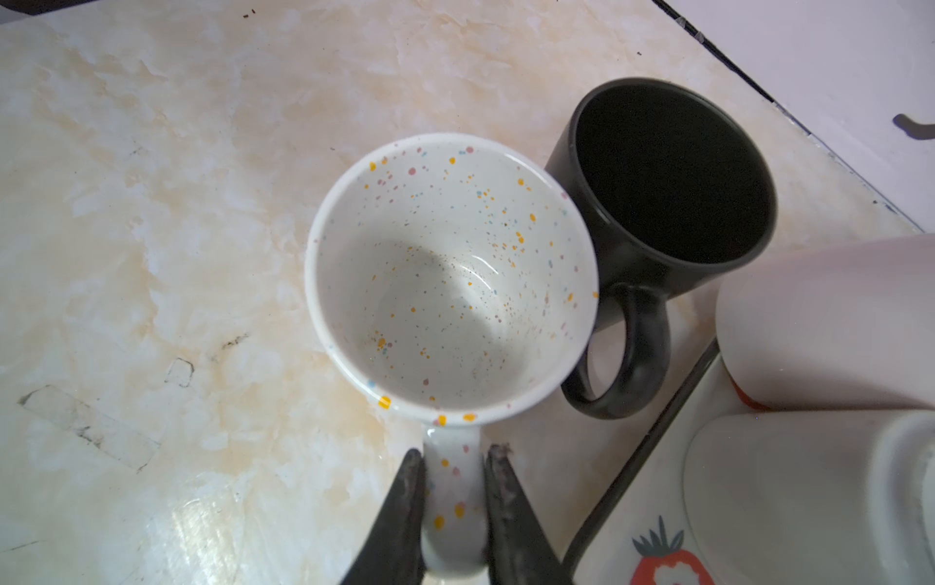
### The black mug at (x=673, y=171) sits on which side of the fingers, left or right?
Right.

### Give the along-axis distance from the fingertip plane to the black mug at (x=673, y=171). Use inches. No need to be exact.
~4 in.

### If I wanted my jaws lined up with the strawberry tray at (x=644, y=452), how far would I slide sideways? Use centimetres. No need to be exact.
Right by 9 cm.

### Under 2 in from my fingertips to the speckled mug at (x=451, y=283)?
No.

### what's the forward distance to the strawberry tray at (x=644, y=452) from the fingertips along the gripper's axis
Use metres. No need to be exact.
~0.04 m.

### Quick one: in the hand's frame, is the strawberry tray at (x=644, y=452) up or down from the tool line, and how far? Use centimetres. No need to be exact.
Down by 5 cm.

